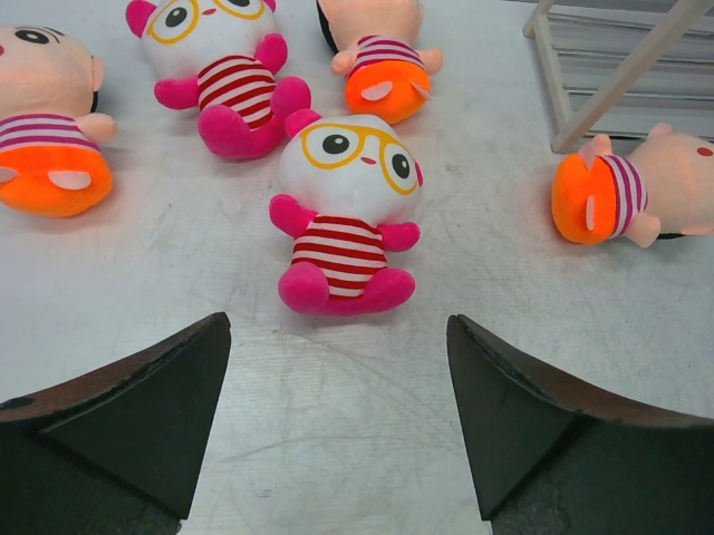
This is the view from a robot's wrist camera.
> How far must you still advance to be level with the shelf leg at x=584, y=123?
323mm
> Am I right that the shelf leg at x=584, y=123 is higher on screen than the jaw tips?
yes
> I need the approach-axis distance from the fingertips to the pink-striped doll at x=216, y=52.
322mm
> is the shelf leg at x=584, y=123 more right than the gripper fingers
yes
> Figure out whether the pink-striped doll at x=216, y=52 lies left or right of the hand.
left
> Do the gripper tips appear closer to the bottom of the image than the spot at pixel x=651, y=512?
no
